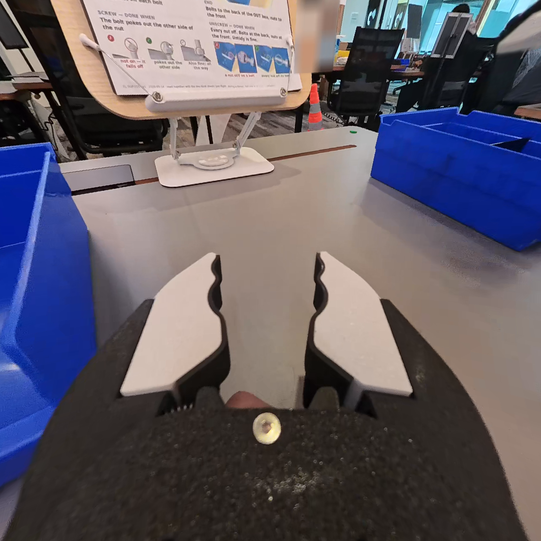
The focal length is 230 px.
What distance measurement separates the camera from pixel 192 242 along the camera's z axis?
0.967 ft

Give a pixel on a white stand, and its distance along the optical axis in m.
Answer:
[213, 166], 0.456 m

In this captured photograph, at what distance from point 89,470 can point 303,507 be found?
42mm

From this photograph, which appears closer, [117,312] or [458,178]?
[117,312]

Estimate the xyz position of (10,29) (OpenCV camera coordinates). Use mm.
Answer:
(-2318, -2145, 2022)

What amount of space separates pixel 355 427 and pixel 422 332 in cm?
19.9

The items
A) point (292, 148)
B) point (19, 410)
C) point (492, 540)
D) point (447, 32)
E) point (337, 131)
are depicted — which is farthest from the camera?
point (447, 32)

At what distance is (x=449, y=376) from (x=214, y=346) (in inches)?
2.69

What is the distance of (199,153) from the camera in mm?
521

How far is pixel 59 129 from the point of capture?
2.274 metres

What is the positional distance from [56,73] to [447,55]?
3312mm

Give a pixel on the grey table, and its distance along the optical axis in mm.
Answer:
[263,222], 330 mm

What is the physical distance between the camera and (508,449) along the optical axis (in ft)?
0.478

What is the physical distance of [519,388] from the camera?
17.3 cm

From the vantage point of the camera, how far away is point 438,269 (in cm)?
26.6

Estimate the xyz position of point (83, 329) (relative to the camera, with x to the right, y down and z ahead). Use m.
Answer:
(-0.140, 0.044, 0.170)

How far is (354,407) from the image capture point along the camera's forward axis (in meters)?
0.065

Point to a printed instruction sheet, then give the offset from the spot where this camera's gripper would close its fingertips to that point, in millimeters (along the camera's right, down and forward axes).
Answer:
(193, 52), offset (-104, -288, 167)

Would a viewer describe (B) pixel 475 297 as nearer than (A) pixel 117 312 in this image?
No

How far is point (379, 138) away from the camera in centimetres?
40.2
